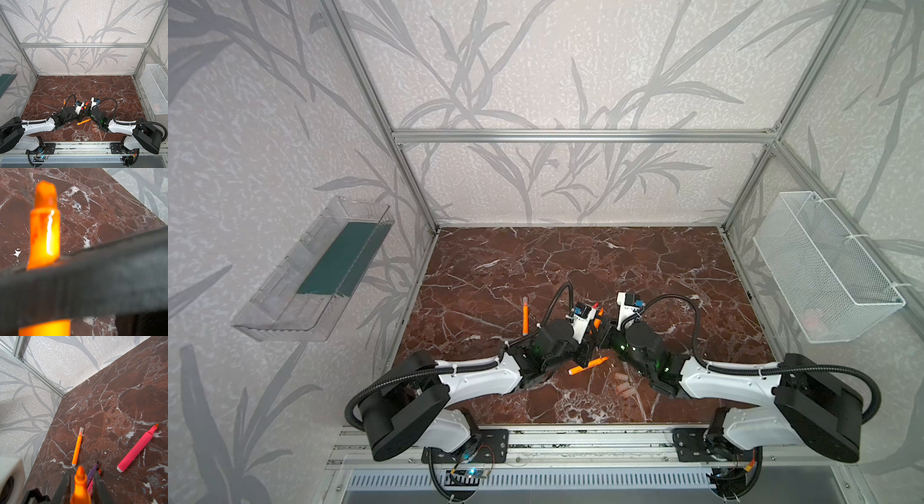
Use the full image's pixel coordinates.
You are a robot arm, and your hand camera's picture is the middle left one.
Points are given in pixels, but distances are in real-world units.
- how far between the spot at pixel <68, 224> and the spot at pixel <130, 168>
Tell me briefly.
- Around 35.8 cm.
- Estimate the camera's range to the spot at pixel <127, 168>. Tell me briefly.
- Estimated at 63.0 cm.
- Which is closer: the spot at pixel <95, 330>, the spot at pixel <154, 213>? Answer in a sentence.
- The closer one is the spot at pixel <95, 330>.
- In this image, is the spot at pixel <66, 244> over 80 cm away from the camera? Answer yes or no.
- no
- what's the real distance the spot at pixel <127, 168> to the spot at pixel <88, 210>
Tell me briefly.
- Roughly 28.4 cm in a straight line.
